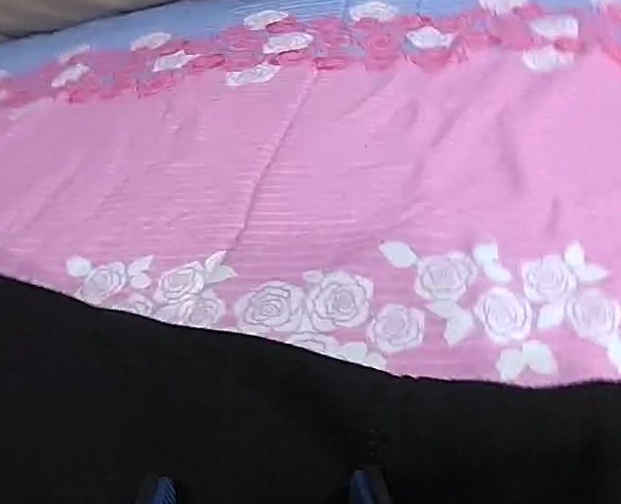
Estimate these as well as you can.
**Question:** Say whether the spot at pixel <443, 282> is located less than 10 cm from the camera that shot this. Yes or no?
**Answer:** No

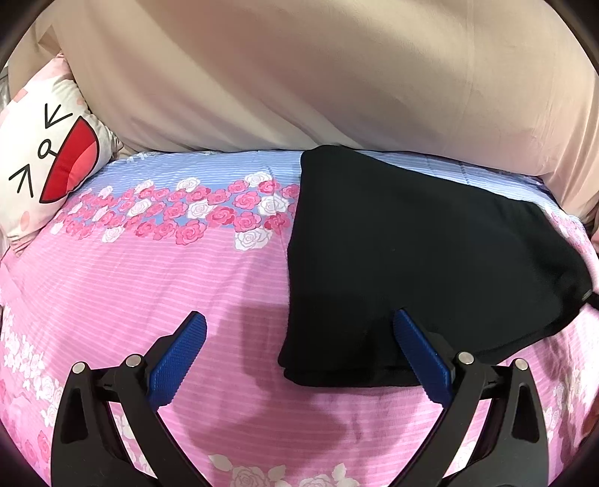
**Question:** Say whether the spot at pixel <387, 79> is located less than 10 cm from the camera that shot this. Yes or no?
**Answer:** No

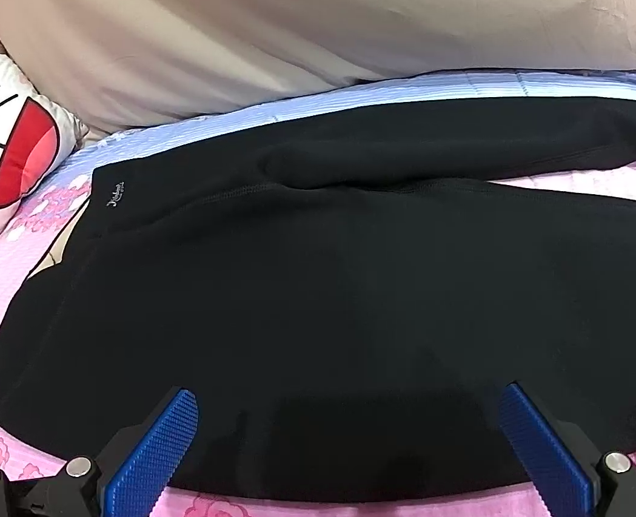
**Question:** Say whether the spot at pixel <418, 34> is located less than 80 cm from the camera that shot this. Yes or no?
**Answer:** Yes

